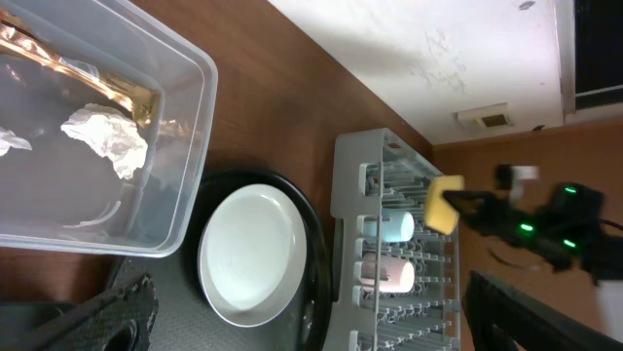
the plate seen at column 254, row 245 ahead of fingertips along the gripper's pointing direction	28.8 centimetres.
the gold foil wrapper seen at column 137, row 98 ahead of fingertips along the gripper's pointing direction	24.5 centimetres.
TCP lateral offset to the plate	Left 8.1 centimetres.
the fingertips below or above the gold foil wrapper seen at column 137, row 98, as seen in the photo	Below.
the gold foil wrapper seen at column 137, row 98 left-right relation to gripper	Left.
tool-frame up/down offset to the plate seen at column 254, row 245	Down 21.2 centimetres.
